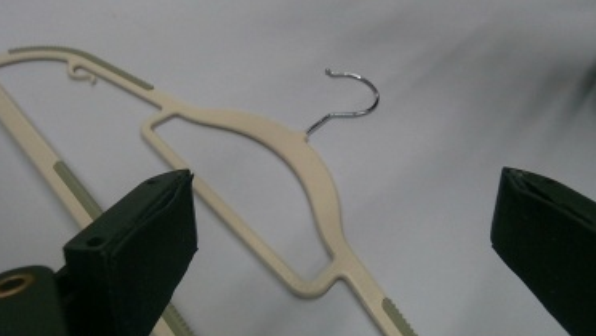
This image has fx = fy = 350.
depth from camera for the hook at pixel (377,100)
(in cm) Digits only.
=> 25.2
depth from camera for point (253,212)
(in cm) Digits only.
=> 19.2
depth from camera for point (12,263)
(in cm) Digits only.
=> 16.9
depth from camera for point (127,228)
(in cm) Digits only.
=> 6.7
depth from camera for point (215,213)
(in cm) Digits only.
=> 19.0
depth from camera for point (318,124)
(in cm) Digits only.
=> 23.5
